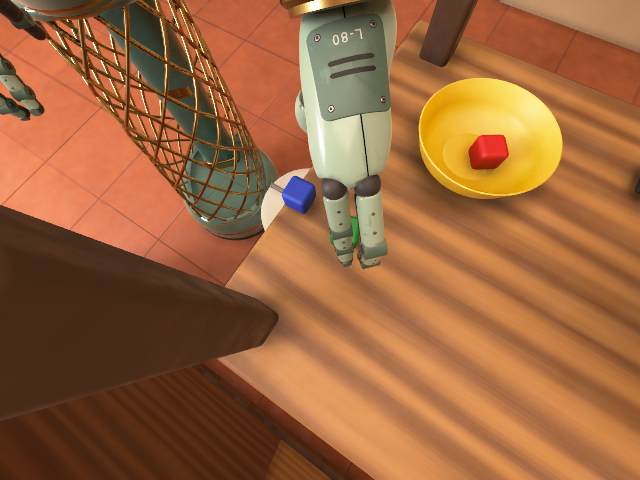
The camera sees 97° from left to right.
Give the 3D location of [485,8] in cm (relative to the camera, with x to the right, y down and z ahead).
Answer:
(92.7, -129.7, 158.2)

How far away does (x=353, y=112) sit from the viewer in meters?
0.128

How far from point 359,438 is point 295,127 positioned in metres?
1.351

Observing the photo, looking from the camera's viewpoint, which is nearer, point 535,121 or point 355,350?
point 355,350

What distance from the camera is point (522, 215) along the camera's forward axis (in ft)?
1.180

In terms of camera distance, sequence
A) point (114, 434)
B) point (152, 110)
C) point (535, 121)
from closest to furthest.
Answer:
point (535, 121)
point (114, 434)
point (152, 110)

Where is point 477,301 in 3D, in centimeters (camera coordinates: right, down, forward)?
(18.5, 7.2, 33.1)

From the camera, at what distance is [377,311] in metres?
0.332

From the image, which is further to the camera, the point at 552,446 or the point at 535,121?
the point at 535,121

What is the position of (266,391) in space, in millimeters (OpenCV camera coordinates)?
(-59, 168, 312)

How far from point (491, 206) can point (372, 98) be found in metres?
0.309

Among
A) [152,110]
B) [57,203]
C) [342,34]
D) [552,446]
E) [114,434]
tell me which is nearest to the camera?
[342,34]

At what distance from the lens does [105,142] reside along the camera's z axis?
1414 mm

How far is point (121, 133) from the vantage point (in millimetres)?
1426

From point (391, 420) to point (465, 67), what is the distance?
0.496 meters

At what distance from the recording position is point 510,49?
1490 millimetres

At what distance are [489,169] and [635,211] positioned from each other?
184mm

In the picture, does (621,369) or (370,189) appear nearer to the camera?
(370,189)

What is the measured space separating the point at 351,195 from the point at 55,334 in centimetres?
33.6

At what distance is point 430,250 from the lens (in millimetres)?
351

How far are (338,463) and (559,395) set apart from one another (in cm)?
93.8

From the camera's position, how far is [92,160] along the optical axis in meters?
1.385

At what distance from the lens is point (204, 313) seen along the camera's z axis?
0.139 meters
